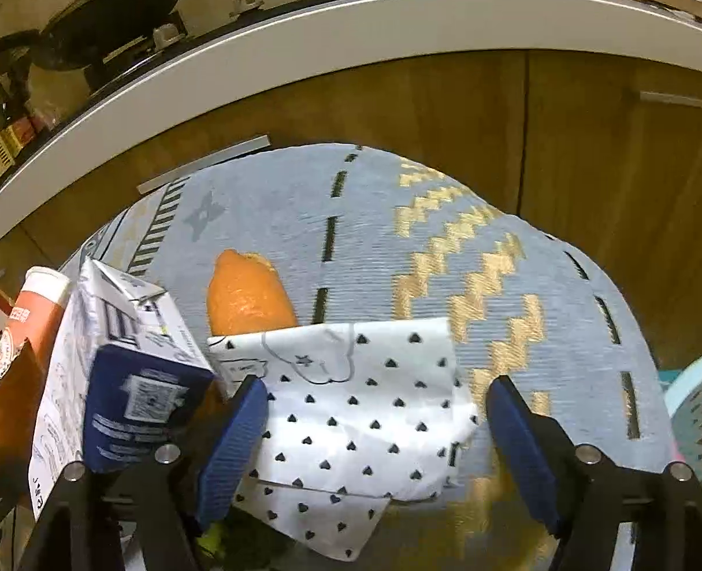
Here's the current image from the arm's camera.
* **the spot at pixel x=531, y=55 camera range (m):** 0.222
* **distance from camera to the spot at pixel x=115, y=297 (m):** 0.096
* **camera-to-spot at pixel x=589, y=240 distance (m):** 0.394
* **the spot at pixel x=115, y=297 to the spot at pixel x=101, y=278 straight line (m):** 0.013
* **far object the spot at pixel x=111, y=297 vs the spot at pixel x=311, y=115:** spot at pixel x=311, y=115
* **distance from camera to the spot at pixel x=101, y=278 (m):** 0.100
* **the spot at pixel x=486, y=381 observed depth (m):** 0.118
